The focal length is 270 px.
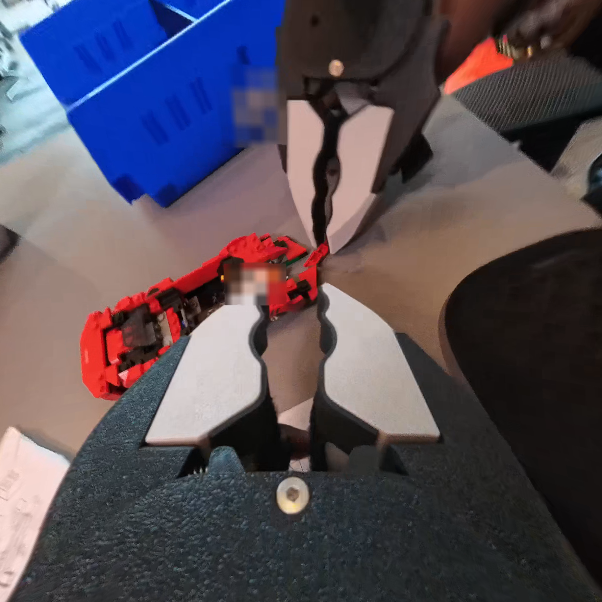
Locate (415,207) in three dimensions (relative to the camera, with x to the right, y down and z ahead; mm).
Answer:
(86, -70, 209)

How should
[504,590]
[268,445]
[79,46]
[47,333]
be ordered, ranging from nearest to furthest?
[504,590]
[268,445]
[47,333]
[79,46]

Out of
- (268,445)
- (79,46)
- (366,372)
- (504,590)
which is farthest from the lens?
(79,46)

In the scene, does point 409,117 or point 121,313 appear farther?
point 121,313

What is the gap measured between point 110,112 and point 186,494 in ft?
0.816

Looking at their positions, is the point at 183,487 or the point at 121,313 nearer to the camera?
the point at 183,487

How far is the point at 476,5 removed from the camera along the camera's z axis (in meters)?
0.138

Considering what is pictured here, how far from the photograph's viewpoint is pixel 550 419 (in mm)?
125

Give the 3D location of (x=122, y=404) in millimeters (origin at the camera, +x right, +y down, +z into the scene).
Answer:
(-47, 27, 69)

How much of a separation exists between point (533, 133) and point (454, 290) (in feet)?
0.726

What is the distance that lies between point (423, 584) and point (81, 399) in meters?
0.252

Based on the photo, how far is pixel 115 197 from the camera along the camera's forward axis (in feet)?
0.990

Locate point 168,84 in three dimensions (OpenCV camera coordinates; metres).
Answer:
(-0.098, -0.160, 0.202)

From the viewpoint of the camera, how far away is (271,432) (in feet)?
0.528

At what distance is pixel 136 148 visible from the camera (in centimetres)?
21.9

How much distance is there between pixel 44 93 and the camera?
228.3 cm

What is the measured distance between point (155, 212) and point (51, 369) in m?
0.169

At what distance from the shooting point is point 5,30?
117.79 inches

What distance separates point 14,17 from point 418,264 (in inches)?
236.46

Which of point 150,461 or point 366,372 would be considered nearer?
point 150,461

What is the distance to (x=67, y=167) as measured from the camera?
0.355 m

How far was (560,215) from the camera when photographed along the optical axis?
0.595 feet

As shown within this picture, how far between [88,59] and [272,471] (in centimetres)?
45.2
